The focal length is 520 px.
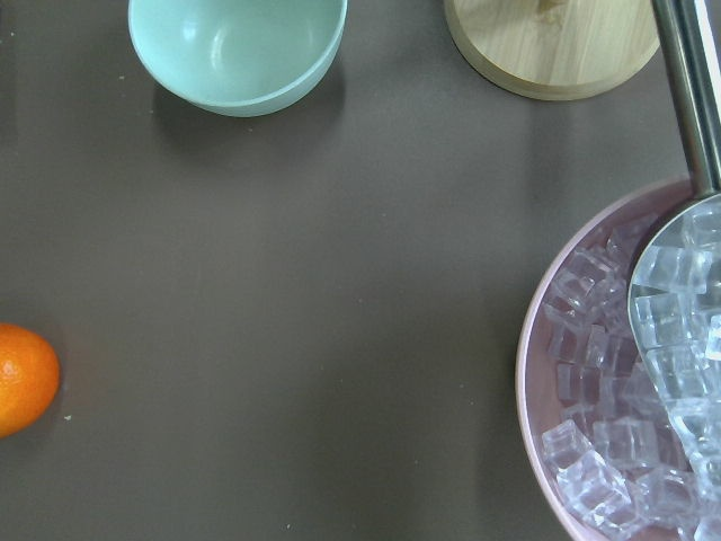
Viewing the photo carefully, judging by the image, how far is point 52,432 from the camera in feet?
1.122

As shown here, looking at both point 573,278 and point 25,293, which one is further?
point 25,293

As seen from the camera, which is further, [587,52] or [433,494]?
[587,52]

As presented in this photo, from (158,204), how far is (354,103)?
0.501 ft

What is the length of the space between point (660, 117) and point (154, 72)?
32.4 cm

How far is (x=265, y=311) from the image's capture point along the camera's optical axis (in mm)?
343

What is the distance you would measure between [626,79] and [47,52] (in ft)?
1.354

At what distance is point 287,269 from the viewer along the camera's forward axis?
34.7 cm

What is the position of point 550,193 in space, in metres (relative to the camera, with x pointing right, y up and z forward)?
(0.123, 0.049, 0.341)

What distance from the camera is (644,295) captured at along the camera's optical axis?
0.243 metres

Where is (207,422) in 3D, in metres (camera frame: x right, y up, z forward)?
(-0.099, -0.099, 0.336)

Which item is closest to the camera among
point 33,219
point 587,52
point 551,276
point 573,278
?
point 551,276

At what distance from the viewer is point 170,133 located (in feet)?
1.206

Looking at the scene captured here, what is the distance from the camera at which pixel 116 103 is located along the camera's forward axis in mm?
374

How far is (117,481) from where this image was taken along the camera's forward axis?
0.334 meters

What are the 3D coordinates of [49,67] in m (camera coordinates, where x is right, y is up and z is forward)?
(-0.231, 0.149, 0.383)

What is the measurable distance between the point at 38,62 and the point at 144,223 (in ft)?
0.503

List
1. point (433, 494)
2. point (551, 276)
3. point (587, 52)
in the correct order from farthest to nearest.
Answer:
point (587, 52) → point (433, 494) → point (551, 276)

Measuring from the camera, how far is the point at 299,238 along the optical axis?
349 mm

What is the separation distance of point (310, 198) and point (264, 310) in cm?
8.1

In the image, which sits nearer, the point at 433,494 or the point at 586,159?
the point at 433,494

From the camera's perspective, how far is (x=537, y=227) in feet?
1.110

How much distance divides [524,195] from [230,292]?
0.205 meters
